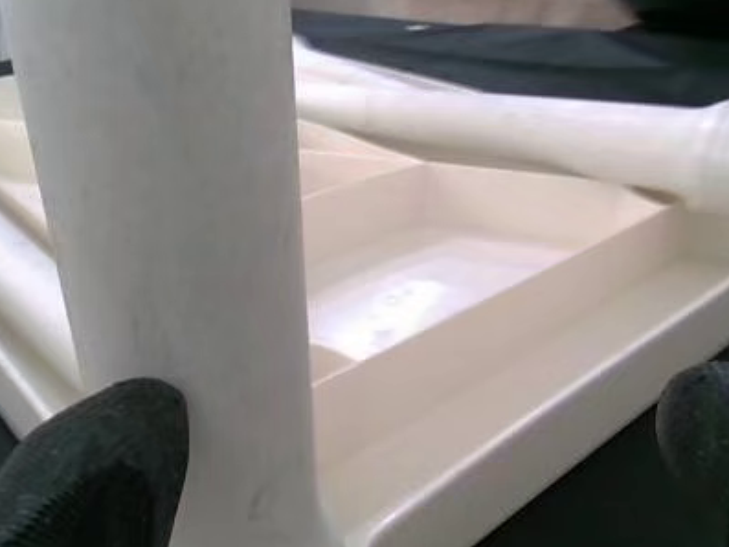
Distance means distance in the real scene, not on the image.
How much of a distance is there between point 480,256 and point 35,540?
269mm

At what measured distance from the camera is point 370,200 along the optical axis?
32.5cm

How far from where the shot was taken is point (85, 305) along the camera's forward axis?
97mm

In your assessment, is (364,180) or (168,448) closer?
(168,448)

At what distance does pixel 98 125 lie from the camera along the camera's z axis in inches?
3.40

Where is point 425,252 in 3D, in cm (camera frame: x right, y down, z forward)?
(2.6, -0.9, 32.2)

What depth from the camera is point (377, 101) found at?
1.319ft

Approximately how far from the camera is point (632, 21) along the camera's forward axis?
897mm

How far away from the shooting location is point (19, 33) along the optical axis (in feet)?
0.287

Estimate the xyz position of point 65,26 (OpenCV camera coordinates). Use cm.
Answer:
(-3.3, -2.7, 8.3)

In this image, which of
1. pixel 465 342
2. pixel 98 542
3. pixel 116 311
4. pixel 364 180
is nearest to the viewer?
pixel 98 542

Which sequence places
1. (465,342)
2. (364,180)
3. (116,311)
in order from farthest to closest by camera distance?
(364,180) > (465,342) > (116,311)

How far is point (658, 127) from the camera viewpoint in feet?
0.946

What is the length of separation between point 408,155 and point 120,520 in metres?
0.329

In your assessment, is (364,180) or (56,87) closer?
(56,87)

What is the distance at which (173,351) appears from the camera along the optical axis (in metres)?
0.096

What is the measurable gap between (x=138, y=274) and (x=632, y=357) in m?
0.139

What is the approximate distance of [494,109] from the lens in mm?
350

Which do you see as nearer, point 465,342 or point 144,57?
point 144,57

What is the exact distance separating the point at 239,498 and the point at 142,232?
4.1 centimetres

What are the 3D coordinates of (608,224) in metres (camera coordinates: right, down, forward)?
(0.099, -0.019, 0.300)

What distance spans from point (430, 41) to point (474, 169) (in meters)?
0.528
